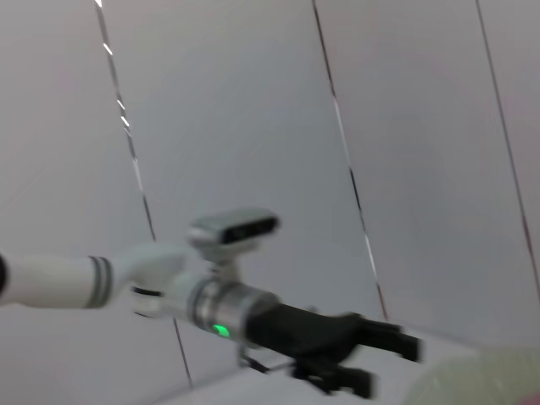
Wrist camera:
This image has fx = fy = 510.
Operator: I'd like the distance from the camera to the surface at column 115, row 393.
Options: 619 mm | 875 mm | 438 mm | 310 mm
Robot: 875 mm
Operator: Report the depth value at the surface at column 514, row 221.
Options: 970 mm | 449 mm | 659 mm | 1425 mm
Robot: 659 mm
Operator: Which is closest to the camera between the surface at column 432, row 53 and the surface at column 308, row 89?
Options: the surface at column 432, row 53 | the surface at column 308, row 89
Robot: the surface at column 432, row 53
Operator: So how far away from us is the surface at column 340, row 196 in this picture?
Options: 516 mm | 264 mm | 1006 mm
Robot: 1006 mm
